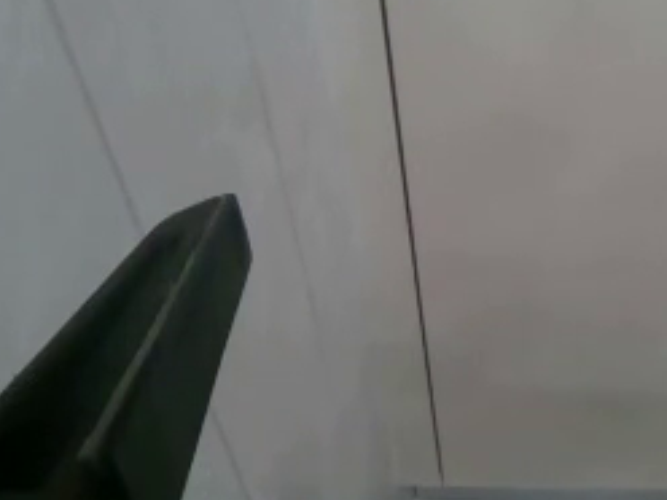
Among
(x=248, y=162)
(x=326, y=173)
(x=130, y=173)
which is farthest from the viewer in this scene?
(x=326, y=173)

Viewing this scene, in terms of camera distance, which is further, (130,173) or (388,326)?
(388,326)

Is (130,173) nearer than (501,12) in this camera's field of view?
Yes

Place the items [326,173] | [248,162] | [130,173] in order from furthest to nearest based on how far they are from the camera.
1. [326,173]
2. [248,162]
3. [130,173]

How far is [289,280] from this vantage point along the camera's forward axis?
0.377 metres

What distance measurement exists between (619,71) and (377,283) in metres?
0.201

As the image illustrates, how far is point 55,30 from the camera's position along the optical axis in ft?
0.624

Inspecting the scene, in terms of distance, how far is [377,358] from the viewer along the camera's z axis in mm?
586

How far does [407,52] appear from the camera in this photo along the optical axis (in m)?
0.421

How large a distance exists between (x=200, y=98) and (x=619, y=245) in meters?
0.299

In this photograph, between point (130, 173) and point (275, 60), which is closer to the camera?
point (130, 173)

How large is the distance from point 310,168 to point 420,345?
0.210m

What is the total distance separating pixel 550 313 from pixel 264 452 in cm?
24.8

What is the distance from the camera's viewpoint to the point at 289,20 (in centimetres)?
37.0

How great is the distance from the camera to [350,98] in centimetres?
44.5

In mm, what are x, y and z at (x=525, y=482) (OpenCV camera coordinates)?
(153, 186, 683)

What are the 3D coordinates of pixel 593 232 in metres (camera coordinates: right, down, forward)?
(0.147, -0.010, 0.484)

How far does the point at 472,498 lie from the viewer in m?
0.767

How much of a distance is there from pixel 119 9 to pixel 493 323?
380 millimetres

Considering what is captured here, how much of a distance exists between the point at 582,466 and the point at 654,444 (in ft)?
0.202

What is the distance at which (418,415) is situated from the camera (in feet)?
2.077

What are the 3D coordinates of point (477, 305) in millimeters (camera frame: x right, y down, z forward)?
(90, 35, 541)

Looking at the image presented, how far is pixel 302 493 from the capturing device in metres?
0.411
